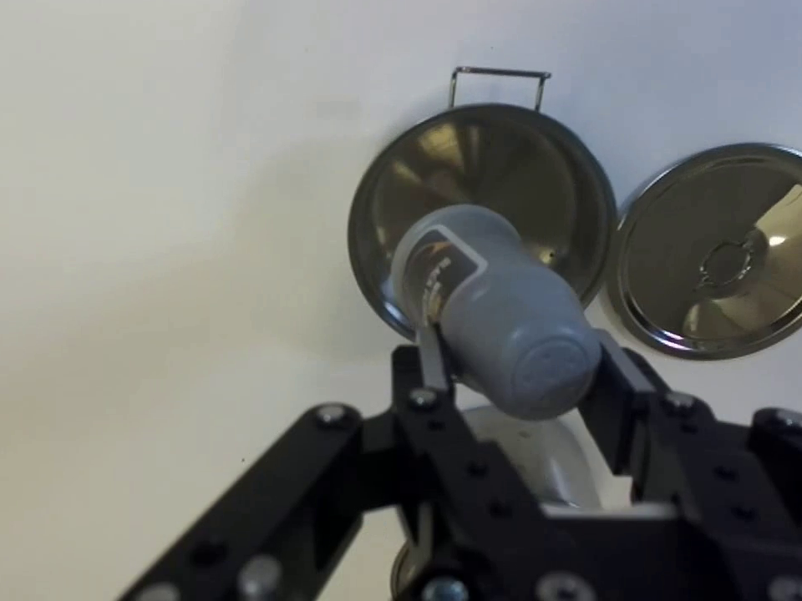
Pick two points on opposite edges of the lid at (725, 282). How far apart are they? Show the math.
Real span ≈ 9.7 cm
Edge pixels: (708, 358), (756, 144)
Apparent span = sqrt((756 - 708)^2 + (358 - 144)^2) = 219 px
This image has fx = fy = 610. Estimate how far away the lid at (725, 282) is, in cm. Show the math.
Distance = focal length * real span / apparent span = 610 * 9.7 / 219 = 27.0 cm
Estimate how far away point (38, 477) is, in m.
0.349
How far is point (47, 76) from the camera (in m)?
0.255
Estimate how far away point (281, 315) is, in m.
0.295
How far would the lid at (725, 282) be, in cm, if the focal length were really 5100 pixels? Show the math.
Distance = focal length * real span / apparent span = 5100 * 9.7 / 219 = 225.9 cm
